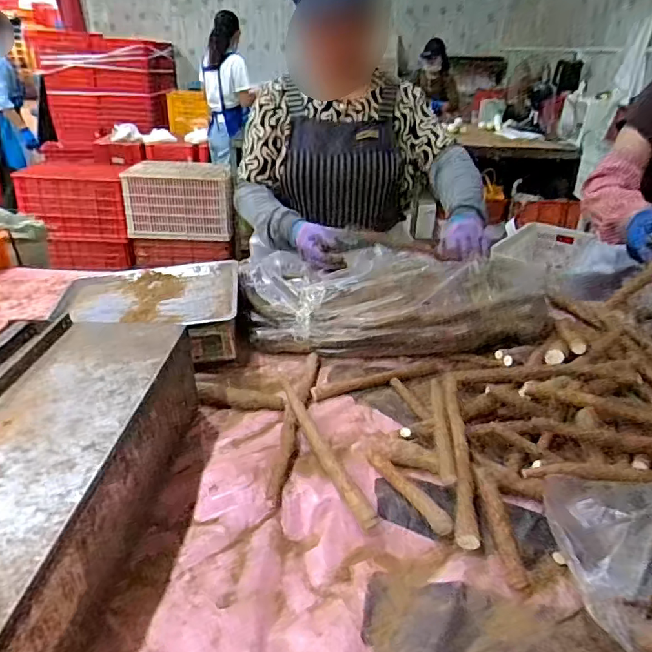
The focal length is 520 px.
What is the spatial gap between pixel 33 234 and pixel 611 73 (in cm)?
212.6

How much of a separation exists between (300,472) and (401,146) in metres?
0.76

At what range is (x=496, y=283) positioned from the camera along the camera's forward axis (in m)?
0.90

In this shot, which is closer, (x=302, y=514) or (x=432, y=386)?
(x=302, y=514)

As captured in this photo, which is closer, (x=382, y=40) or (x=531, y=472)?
(x=531, y=472)

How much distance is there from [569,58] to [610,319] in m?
2.02

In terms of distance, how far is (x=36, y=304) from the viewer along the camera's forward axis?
3.661ft

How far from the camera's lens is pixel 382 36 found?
1.08 meters

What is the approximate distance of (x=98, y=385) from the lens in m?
0.63

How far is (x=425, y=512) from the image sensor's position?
24.51 inches

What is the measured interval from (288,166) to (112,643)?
957mm

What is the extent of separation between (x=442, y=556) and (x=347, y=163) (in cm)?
86.9

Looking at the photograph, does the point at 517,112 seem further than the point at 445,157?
Yes

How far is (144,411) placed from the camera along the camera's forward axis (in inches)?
24.16

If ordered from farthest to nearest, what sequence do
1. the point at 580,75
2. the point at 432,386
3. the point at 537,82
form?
the point at 537,82, the point at 580,75, the point at 432,386

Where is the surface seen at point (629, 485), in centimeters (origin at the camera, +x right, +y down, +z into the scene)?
(32.8, 17.2, 55.6)

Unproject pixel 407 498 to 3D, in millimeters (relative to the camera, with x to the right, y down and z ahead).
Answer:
(103, 219, 652)

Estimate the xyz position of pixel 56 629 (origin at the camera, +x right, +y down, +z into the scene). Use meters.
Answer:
(-0.231, 0.260, 0.442)

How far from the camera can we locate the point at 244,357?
945mm

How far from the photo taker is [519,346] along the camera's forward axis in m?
0.85

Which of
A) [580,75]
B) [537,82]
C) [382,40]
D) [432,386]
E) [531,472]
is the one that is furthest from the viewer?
[537,82]

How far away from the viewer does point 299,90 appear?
1136 millimetres

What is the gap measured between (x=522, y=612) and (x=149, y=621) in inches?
15.34
